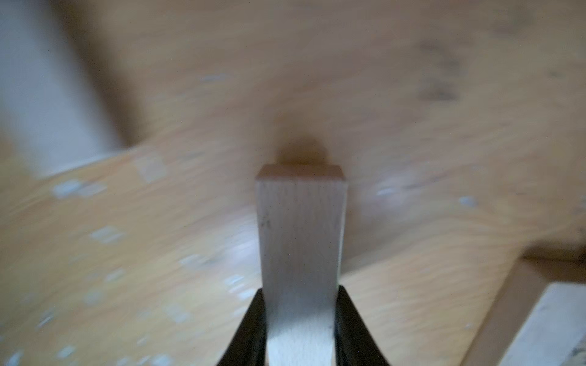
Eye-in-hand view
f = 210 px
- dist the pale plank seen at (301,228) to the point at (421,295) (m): 0.082
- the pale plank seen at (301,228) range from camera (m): 0.070
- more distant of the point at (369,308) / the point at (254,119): point at (369,308)
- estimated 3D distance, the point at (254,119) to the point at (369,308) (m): 0.107
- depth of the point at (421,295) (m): 0.106
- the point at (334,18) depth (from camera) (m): 0.067
